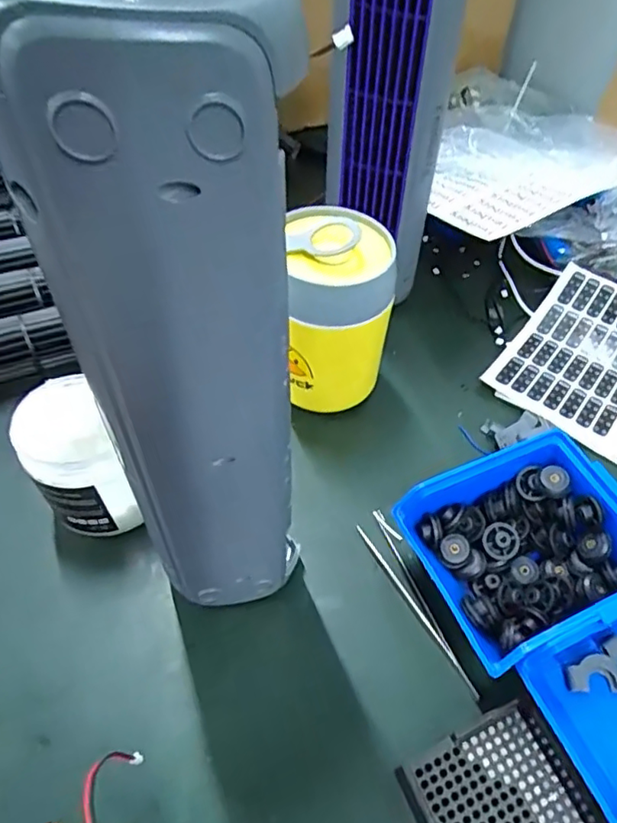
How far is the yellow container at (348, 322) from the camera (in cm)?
43.6
